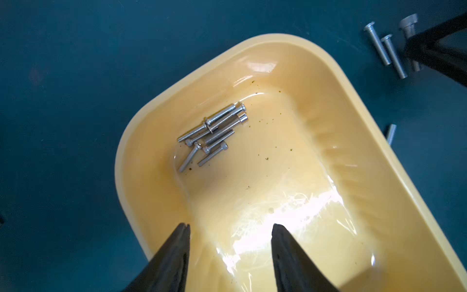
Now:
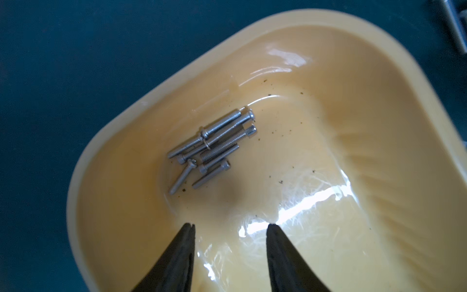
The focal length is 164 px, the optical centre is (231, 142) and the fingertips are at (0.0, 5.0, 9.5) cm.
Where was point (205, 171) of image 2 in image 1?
[208, 152]
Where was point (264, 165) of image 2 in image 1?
[254, 146]
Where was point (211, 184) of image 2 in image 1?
[212, 162]
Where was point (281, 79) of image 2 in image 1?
[264, 81]
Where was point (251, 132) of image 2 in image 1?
[243, 120]
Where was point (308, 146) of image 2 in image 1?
[286, 131]
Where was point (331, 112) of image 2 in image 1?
[300, 106]
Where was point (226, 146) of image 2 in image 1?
[225, 131]
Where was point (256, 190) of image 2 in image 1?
[248, 166]
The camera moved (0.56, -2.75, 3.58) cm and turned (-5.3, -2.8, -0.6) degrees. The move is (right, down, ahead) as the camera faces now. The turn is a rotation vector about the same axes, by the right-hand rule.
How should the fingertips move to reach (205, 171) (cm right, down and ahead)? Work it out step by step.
Same point in image 1: (208, 152)
Lens distortion: small
Corrected for the turn = (208, 152) rotated by (5.3, 2.8, 0.6) degrees = (216, 137)
Parallax in y = 137 - 171 = -34 px
Pixels from centre = 137 - 142 = -5 px
Depth = (focal length * move down - pixels from centre * move ahead) / parallax = (164 * (-2.75) - (-5) * 3.58) / (-34) = (-451 - (-17.9)) / (-34) = -433.1 / (-34) = 12.7 cm
Right of the camera = (x - centre x) * depth / focal length = (205 - 231) * 12.7 / 164 = -2.0 cm
Down from the camera = (y - centre y) * depth / focal length = (171 - 142) * 12.7 / 164 = 2.2 cm
From the fingertips = (right, down, depth) - fingertips = (-2.0, 2.2, 12.7) - (0.0, 5.0, 9.5) = (-2.0, -2.8, 3.2) cm
Between the fingers? no
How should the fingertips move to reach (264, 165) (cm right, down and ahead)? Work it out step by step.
Same point in image 1: (254, 146)
Lens distortion: small
Corrected for the turn = (254, 146) rotated by (5.3, 2.8, 0.6) degrees = (262, 131)
Parallax in y = 131 - 165 = -34 px
Pixels from centre = 131 - 142 = -11 px
Depth = (focal length * move down - pixels from centre * move ahead) / parallax = (164 * (-2.75) - (-11) * 3.58) / (-34) = (-451 - (-39.38)) / (-34) = -411.62 / (-34) = 12.1 cm
Right of the camera = (x - centre x) * depth / focal length = (264 - 231) * 12.1 / 164 = 2.4 cm
Down from the camera = (y - centre y) * depth / focal length = (165 - 142) * 12.1 / 164 = 1.7 cm
From the fingertips = (right, down, depth) - fingertips = (2.4, 1.7, 12.1) - (0.0, 5.0, 9.5) = (2.4, -3.3, 2.6) cm
Between the fingers? no
